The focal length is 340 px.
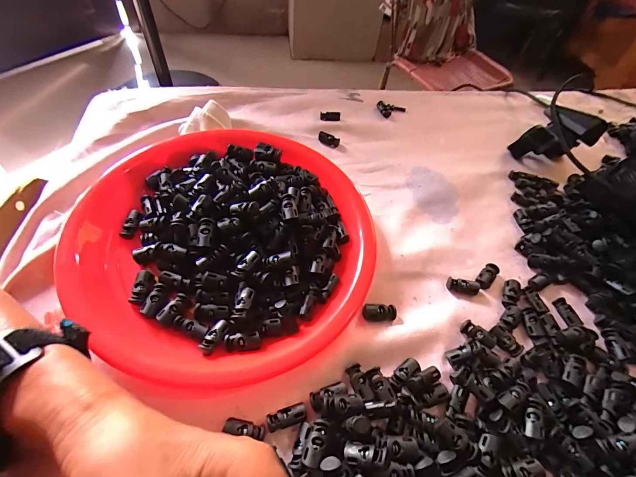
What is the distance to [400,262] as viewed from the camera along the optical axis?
31.9cm

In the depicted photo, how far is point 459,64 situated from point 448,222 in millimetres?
959

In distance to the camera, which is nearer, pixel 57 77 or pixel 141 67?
pixel 57 77

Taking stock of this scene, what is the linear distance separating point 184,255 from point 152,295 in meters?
0.040

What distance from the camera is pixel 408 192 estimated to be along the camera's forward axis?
37.9cm

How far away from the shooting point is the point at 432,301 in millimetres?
303

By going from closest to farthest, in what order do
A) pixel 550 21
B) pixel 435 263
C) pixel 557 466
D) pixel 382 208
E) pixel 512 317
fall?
pixel 557 466
pixel 512 317
pixel 435 263
pixel 382 208
pixel 550 21

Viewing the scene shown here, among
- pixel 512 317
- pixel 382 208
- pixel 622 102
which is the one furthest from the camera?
pixel 622 102

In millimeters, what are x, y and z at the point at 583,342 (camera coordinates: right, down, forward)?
(216, 85, 274)

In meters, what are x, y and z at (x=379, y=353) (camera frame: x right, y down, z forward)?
(0.048, 0.091, 0.265)

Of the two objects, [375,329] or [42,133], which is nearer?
[375,329]

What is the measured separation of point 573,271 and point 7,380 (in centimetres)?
42.8

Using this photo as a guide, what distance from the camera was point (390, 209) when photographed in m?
0.364

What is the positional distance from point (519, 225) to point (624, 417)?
19.0 cm

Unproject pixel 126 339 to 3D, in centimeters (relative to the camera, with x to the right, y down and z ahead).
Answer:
(-13.9, 7.4, 24.5)

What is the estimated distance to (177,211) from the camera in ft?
0.994

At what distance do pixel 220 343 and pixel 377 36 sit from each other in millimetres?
1563

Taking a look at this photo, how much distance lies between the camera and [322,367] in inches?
10.08

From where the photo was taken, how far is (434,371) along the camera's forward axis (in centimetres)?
25.2

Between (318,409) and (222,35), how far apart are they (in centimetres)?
158.5

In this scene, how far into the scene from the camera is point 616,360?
0.272m

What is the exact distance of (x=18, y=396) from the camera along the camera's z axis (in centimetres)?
17.0

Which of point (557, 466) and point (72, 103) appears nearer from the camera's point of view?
point (557, 466)
